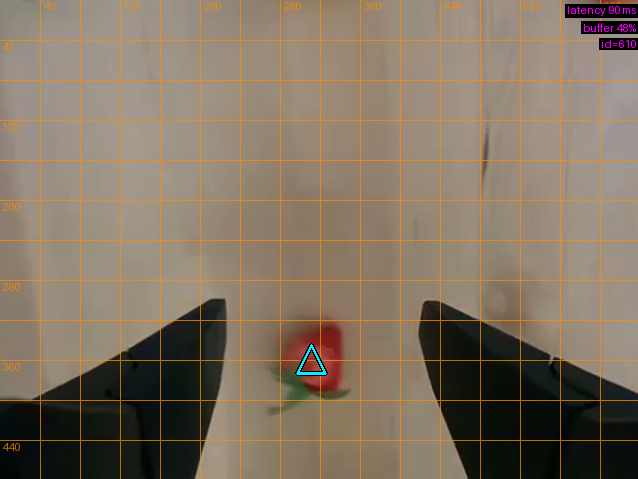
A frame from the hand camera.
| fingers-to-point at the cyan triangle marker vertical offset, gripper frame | down: 2.4 inches |
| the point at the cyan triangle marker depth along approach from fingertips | 2.7 inches |
